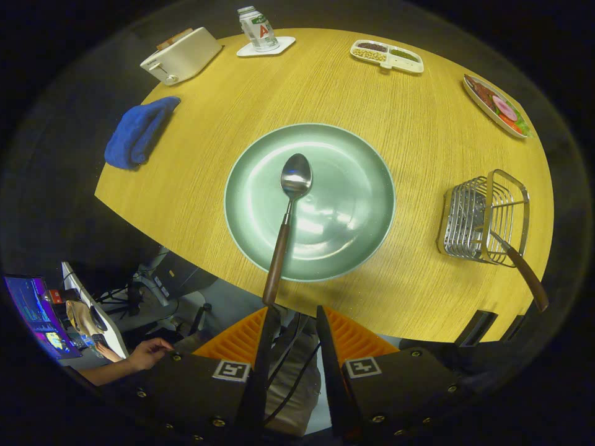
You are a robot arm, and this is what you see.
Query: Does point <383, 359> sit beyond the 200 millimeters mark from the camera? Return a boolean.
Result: false
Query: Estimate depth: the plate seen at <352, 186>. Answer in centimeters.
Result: approx. 24.7 centimeters
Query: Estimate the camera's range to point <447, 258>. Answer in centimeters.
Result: approx. 21.7 centimeters
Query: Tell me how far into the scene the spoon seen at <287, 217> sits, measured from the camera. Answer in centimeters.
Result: approx. 23.9 centimeters
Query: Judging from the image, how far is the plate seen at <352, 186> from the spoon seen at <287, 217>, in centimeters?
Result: approx. 9.3 centimeters
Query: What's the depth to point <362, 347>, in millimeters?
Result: approx. 84 millimeters
